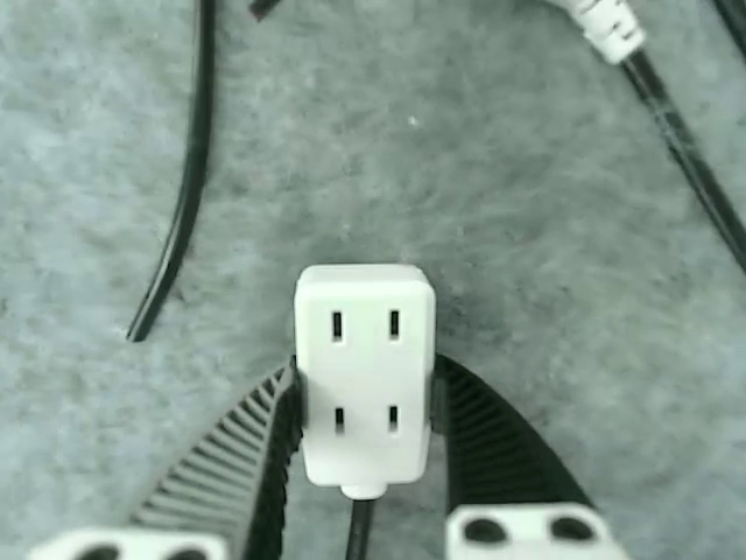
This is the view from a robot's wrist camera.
**Question:** Estimate depth: the small white plug at [364, 315]. [mm]
**Answer:** 103

**Question:** Check whether the width of the small white plug at [364, 315] is under 50 mm. Return a boolean.
**Answer:** True

**Question:** What does the small white plug at [364, 315] measure lengthwise, in mm?
**Answer:** 52

